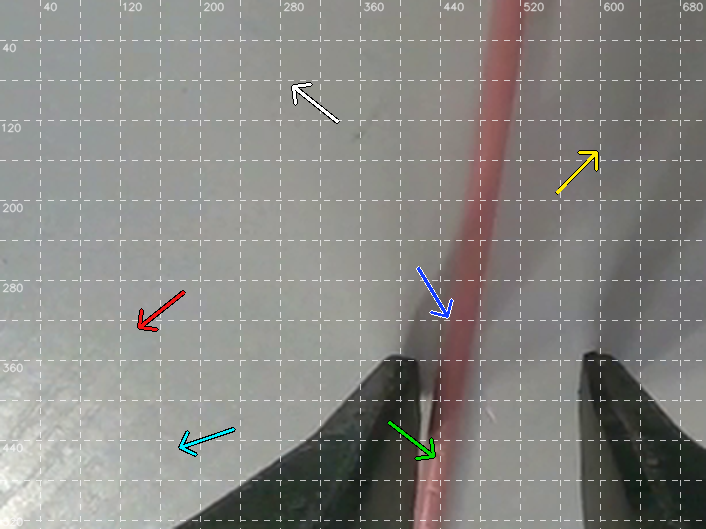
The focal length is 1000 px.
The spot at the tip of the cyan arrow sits 16.1 centimetres from the camera.
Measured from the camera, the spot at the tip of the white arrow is 13.6 centimetres away.
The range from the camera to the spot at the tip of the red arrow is 15.4 centimetres.
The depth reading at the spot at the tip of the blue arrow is 14.6 centimetres.
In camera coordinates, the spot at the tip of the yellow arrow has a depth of 13.4 centimetres.
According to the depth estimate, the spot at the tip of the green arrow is 15.6 centimetres from the camera.
